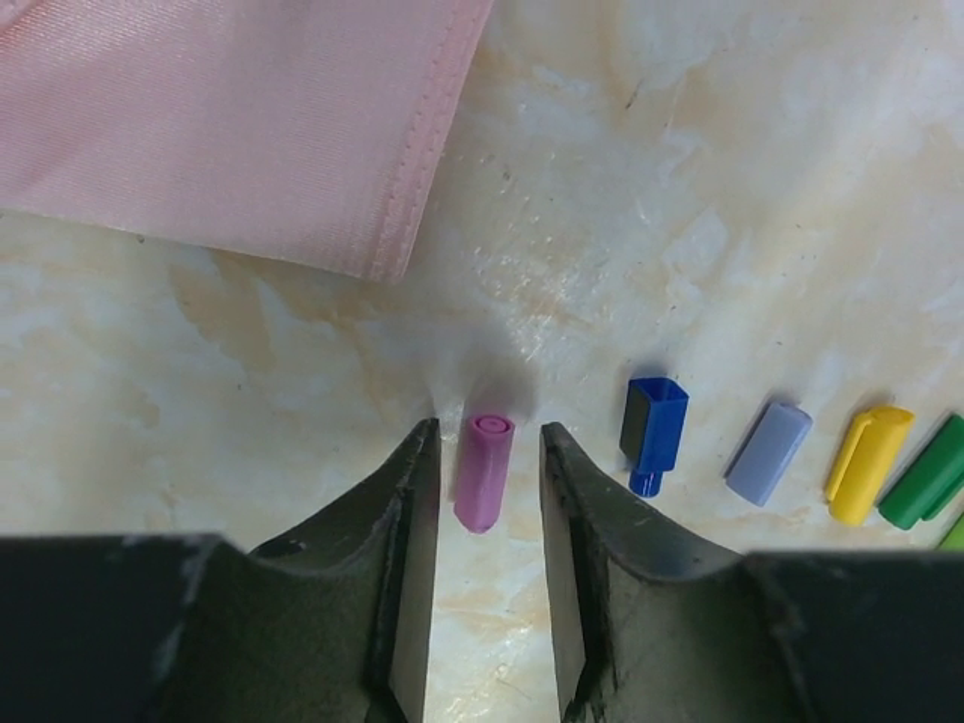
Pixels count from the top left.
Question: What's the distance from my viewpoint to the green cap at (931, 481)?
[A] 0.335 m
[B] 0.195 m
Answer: [B]

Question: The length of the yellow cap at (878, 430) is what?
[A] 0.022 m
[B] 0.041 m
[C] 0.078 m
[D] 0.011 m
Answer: [B]

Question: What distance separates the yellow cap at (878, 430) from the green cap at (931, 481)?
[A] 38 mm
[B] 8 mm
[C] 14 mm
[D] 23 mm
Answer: [A]

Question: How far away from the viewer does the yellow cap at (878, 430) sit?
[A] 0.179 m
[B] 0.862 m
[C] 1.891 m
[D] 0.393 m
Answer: [A]

